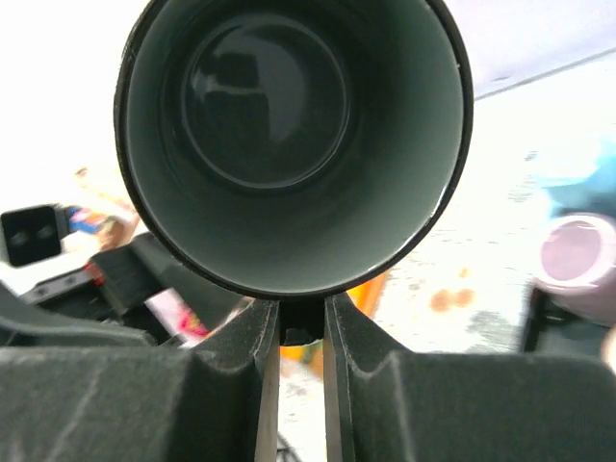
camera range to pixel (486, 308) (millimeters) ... 485
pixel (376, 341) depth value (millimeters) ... 83
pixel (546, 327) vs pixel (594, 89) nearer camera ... pixel (546, 327)
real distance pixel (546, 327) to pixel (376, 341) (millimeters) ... 419
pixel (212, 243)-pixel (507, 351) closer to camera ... pixel (212, 243)
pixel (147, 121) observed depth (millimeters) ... 105
